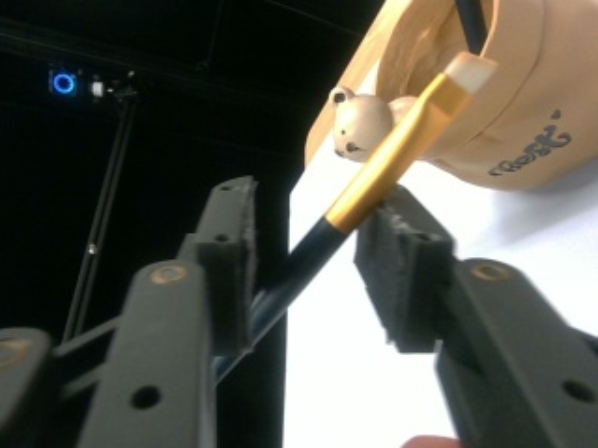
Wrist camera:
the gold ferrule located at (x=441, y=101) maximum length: 42 millimeters.
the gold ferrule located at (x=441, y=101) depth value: 89 millimeters.
